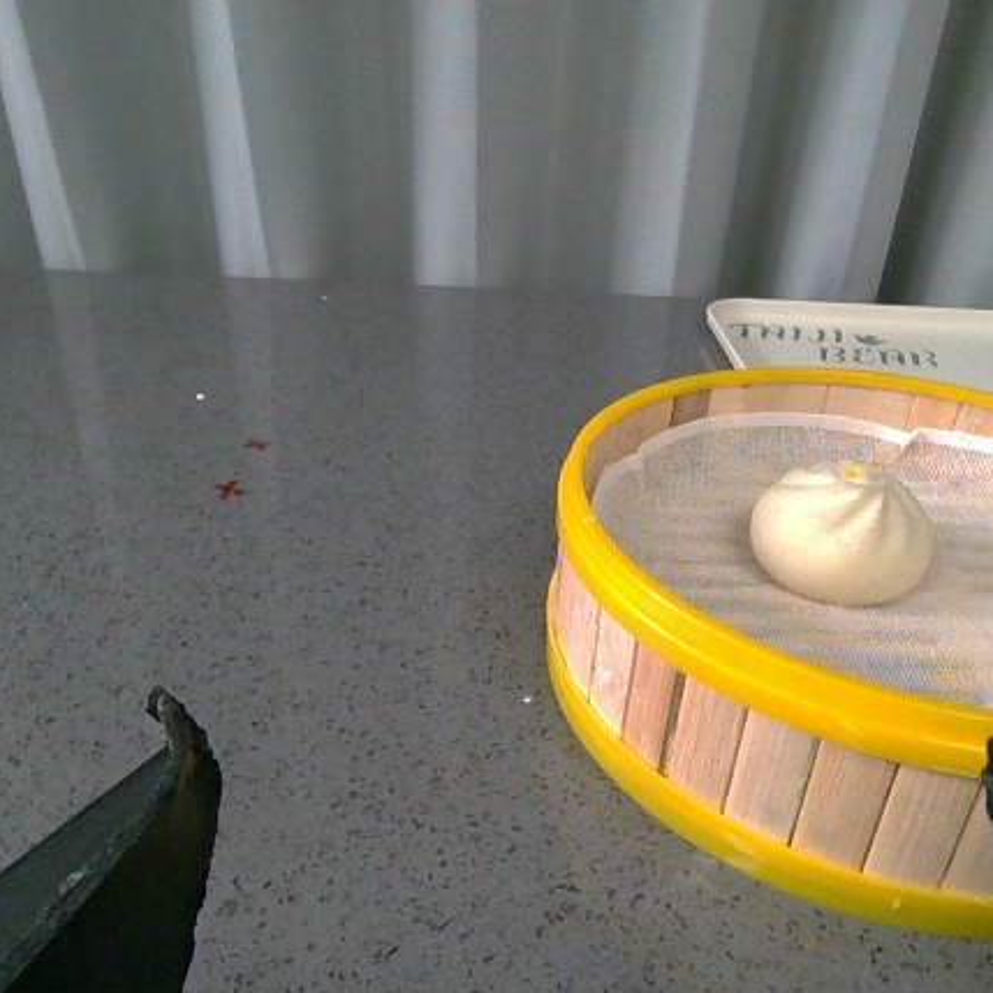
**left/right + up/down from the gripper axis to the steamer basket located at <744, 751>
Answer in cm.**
right by 4.8 centimeters / down by 8.1 centimeters

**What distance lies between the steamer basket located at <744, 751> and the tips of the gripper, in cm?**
13.3 centimeters

